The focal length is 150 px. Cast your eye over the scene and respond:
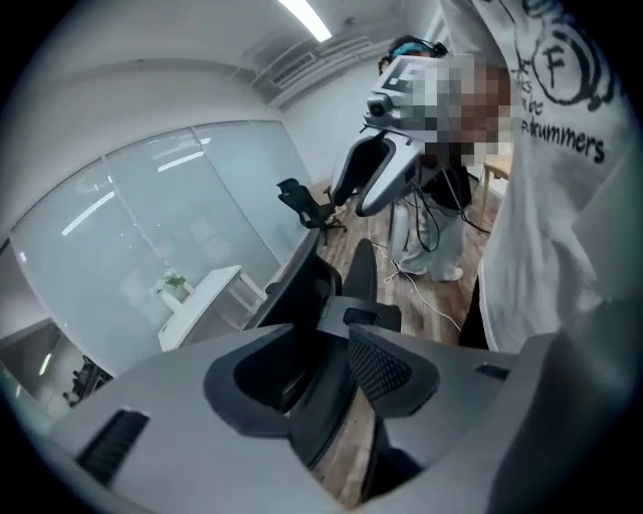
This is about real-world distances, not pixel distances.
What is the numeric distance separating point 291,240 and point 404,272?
1.737m

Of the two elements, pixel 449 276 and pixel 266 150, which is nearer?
pixel 449 276

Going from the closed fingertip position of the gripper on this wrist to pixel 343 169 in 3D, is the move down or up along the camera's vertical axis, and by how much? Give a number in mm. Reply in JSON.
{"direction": "up", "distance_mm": 153}

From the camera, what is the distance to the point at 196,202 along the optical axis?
4.013ft

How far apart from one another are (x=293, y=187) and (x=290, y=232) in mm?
851

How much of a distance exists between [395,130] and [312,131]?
3.301 metres

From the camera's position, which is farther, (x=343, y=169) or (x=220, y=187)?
(x=220, y=187)

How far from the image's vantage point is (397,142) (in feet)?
0.432

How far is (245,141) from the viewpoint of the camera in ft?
5.670

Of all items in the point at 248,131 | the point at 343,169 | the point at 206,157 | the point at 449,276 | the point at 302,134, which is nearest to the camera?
the point at 343,169

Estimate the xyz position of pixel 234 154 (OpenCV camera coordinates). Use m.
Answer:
(-1.128, -1.320, 1.593)

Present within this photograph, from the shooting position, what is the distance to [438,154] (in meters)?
0.122

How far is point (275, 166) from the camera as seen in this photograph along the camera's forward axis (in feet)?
7.300

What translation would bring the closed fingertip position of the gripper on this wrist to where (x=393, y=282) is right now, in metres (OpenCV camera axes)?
(0.572, 0.168, 1.035)

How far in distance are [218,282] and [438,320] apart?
1512 mm

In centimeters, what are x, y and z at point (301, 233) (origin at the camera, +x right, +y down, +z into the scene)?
(-34.5, -38.8, 263.5)

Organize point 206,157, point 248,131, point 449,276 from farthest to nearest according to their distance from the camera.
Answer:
point 248,131 → point 206,157 → point 449,276

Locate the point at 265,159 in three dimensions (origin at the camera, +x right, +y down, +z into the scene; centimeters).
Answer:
(-86.7, -150.3, 204.9)

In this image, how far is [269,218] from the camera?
2.053 metres

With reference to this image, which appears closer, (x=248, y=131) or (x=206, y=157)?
(x=206, y=157)

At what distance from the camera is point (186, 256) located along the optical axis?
1125 millimetres

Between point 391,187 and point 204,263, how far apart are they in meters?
1.662

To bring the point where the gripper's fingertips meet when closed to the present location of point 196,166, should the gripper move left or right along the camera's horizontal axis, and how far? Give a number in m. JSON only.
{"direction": "left", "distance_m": 1.338}

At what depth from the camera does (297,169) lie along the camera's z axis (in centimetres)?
273.9

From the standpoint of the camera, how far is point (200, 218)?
1261 mm

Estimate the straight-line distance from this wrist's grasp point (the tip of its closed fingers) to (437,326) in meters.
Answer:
1.020

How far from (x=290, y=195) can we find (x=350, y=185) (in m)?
1.754
